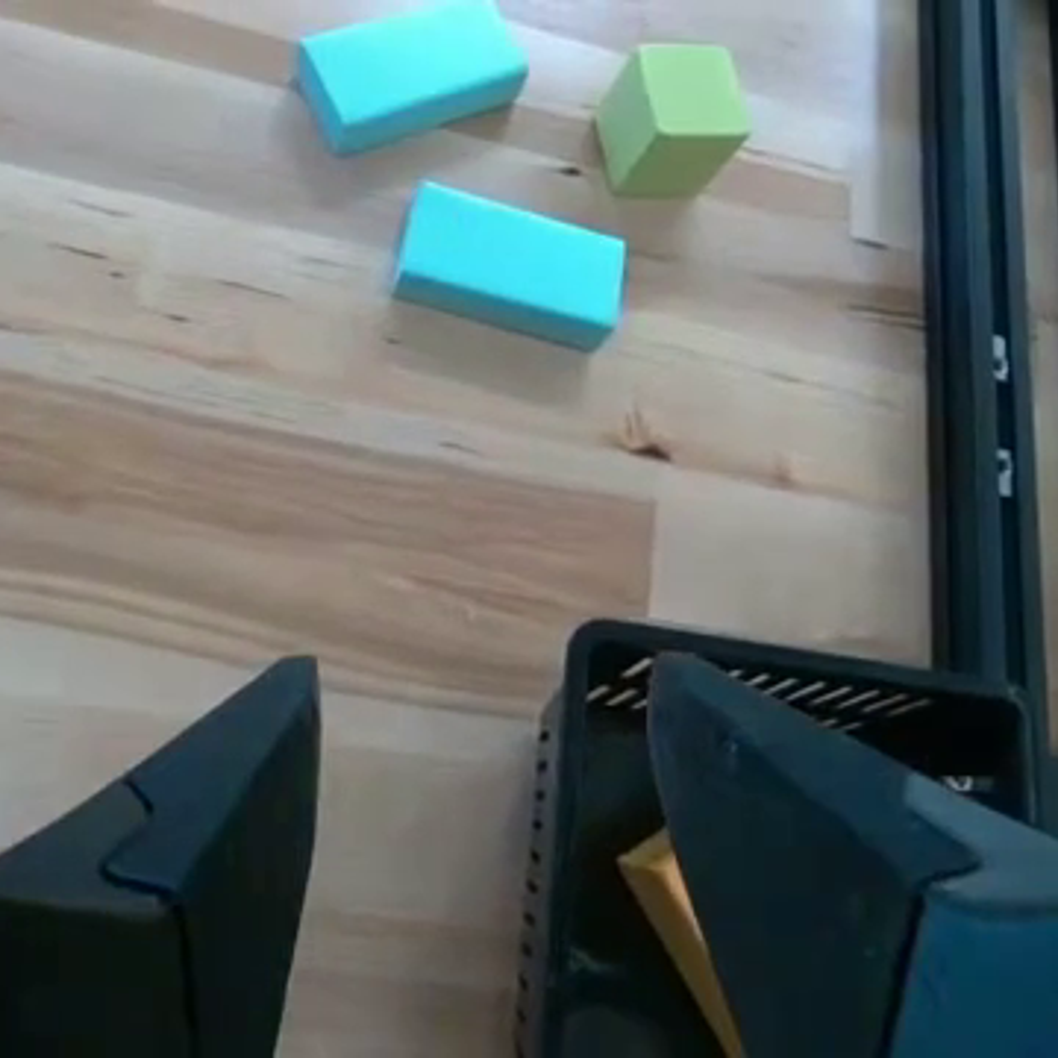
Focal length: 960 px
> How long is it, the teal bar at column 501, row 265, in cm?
Best guess, 6.2 centimetres.
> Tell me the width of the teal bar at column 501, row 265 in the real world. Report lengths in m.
0.032 metres or so.
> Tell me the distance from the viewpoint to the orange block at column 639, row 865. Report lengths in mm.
That's 227 millimetres.
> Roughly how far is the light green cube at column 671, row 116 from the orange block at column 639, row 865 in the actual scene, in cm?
They're about 20.0 centimetres apart.
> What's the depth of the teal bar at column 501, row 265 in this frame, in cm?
Somewhere near 26.1 centimetres.
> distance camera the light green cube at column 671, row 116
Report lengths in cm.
Estimated at 26.6 centimetres.
